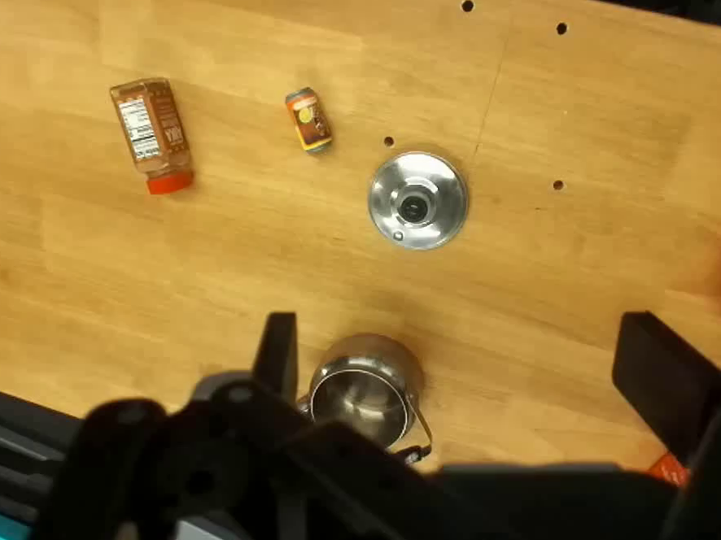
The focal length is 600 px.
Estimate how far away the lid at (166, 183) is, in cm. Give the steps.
Physical size ≈ 4.4 cm
Opposite edges: (149, 189), (192, 175)
Size in the image = √((192 − 149)² + (189 − 175)²) = 45 px
Depth = focal length × physical size ÷ size in the image = 600 × 4.4 ÷ 45 = 58.7 cm
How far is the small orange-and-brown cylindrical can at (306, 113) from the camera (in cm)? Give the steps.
Physical size ≈ 5.8 cm
Opposite edges: (297, 90), (322, 151)
Size in the image = √((322 − 297)² + (151 − 90)²) = 66 px
Depth = focal length × physical size ÷ size in the image = 600 × 5.8 ÷ 66 = 52.7 cm
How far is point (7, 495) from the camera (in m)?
1.187
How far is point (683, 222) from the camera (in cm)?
52.8
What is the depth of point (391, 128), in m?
0.558
